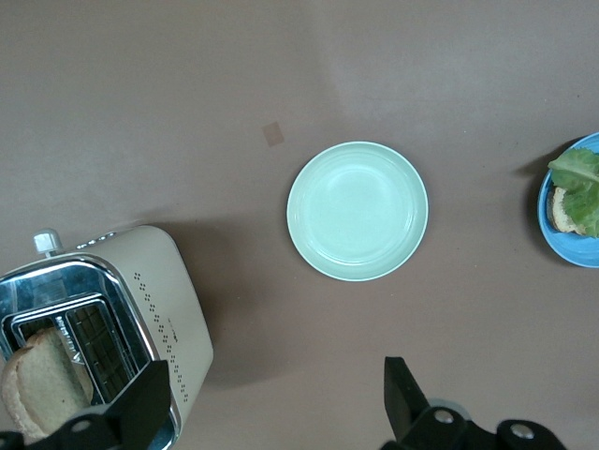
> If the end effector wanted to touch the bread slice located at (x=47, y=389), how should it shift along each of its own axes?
Left by 25 centimetres, then down by 12 centimetres, then forward by 19 centimetres
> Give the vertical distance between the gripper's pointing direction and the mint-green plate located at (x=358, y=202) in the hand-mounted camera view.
Up by 7 centimetres
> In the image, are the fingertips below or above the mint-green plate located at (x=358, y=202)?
Below
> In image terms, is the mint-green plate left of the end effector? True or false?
False
